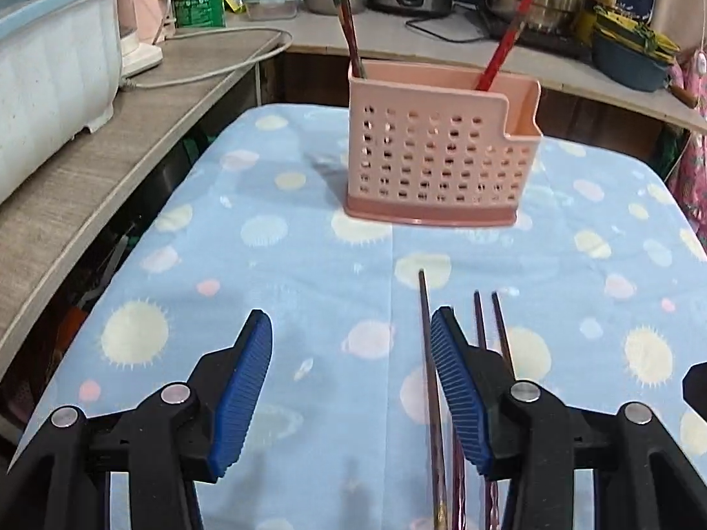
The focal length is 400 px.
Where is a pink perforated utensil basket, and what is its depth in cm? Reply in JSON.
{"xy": [443, 153], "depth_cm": 34.7}
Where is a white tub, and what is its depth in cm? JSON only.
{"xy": [37, 86], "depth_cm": 27.6}
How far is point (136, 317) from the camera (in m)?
0.296
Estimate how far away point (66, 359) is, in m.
0.257
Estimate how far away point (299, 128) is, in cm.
54.1
